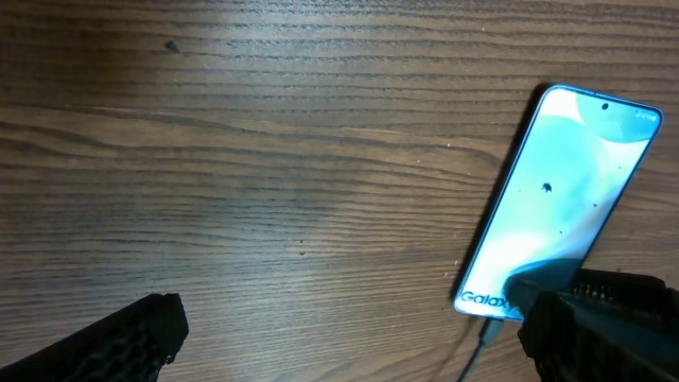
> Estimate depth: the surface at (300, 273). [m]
0.191
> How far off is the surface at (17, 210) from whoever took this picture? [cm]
13.2
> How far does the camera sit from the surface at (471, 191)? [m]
0.209
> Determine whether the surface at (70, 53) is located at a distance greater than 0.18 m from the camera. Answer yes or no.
no
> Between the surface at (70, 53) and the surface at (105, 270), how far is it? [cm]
9.1
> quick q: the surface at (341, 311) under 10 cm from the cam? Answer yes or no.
no
